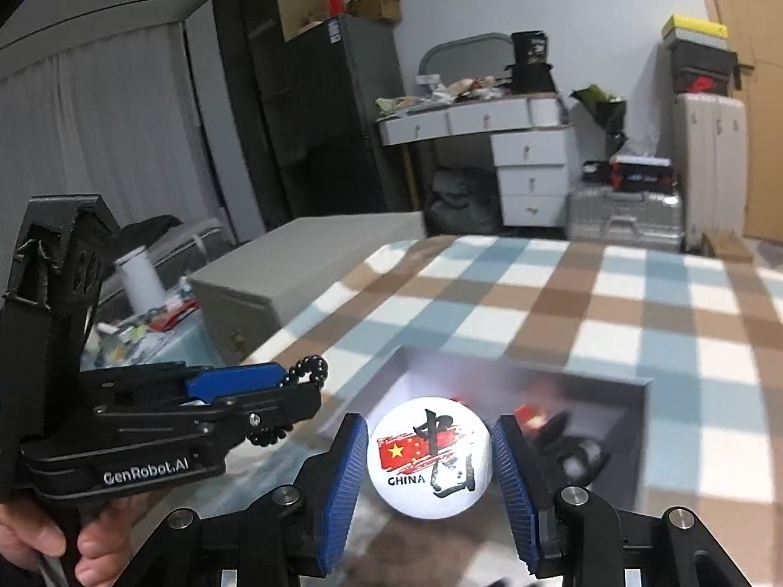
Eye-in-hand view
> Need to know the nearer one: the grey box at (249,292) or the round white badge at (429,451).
round white badge
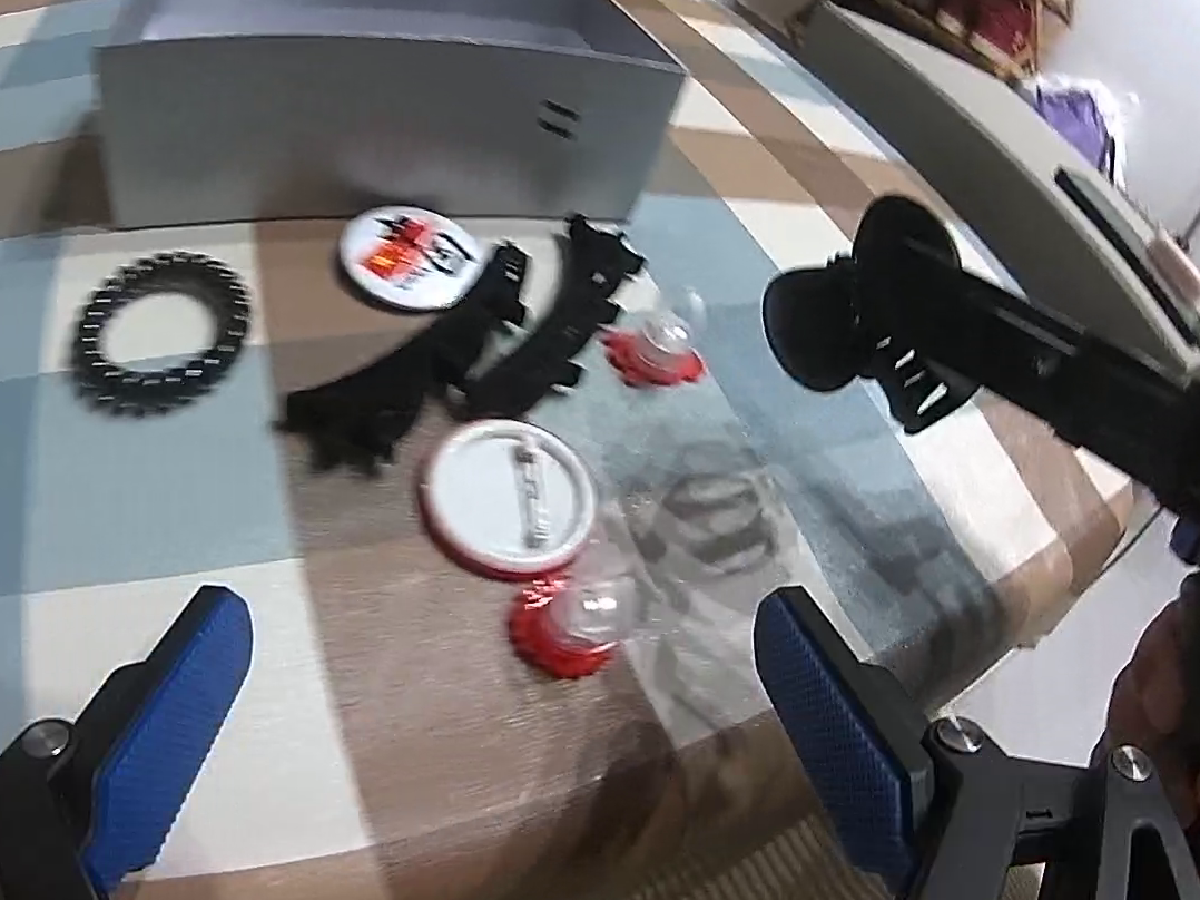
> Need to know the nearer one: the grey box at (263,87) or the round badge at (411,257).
grey box
